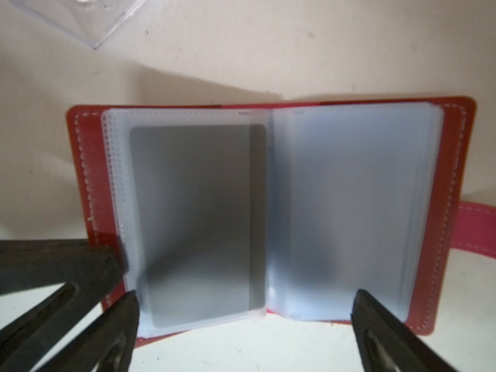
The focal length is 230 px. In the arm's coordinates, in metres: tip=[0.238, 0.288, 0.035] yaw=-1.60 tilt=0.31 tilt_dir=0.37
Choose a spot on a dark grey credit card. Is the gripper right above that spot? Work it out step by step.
Dark grey credit card: pixel (197, 221)
Going straight down, the gripper lands at: (244, 296)
Offset right in the picture: about -0.018 m
Offset up in the picture: about 0.034 m
Picture right, in the arm's axes = (cos(yaw), sin(yaw)) = (cos(-1.60), sin(-1.60)) = (-0.029, -1.000)
Picture up, in the arm's axes = (-sin(yaw), cos(yaw)) = (1.000, -0.029)
Move = offset right * picture right + offset up * picture up = -0.018 * (-0.029, -1.000) + 0.034 * (1.000, -0.029) = (0.035, 0.017) m
Goal = tip + move = (0.238, 0.288) + (0.035, 0.017) = (0.273, 0.305) m
Length of the move = sqrt(0.035^2 + 0.017^2) = 0.039 m
Lined up (within 0.02 m)? 0.039 >= 0.02, so no
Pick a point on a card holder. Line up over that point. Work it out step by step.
Card holder: pixel (451, 176)
Going straight down, the gripper lands at: (244, 296)
Offset right in the picture: about 0.083 m
Offset up in the picture: about 0.052 m
Picture right, in the arm's axes = (cos(yaw), sin(yaw)) = (cos(-1.60), sin(-1.60)) = (-0.029, -1.000)
Picture up, in the arm's axes = (-sin(yaw), cos(yaw)) = (1.000, -0.029)
Move = offset right * picture right + offset up * picture up = 0.083 * (-0.029, -1.000) + 0.052 * (1.000, -0.029) = (0.050, -0.085) m
Goal = tip + move = (0.238, 0.288) + (0.050, -0.085) = (0.288, 0.203) m
Length of the move = sqrt(0.050^2 + (-0.085)^2) = 0.099 m
Lined up before the move (within 0.02 m)? 0.099 >= 0.02, so no
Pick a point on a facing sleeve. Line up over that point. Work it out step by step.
Facing sleeve: pixel (349, 207)
Going straight down, the gripper lands at: (244, 296)
Offset right in the picture: about 0.044 m
Offset up in the picture: about 0.039 m
Picture right, in the arm's axes = (cos(yaw), sin(yaw)) = (cos(-1.60), sin(-1.60)) = (-0.029, -1.000)
Picture up, in the arm's axes = (-sin(yaw), cos(yaw)) = (1.000, -0.029)
Move = offset right * picture right + offset up * picture up = 0.044 * (-0.029, -1.000) + 0.039 * (1.000, -0.029) = (0.038, -0.045) m
Goal = tip + move = (0.238, 0.288) + (0.038, -0.045) = (0.276, 0.243) m
Length of the move = sqrt(0.038^2 + (-0.045)^2) = 0.059 m
Lined up before the move (within 0.02 m)? 0.059 >= 0.02, so no
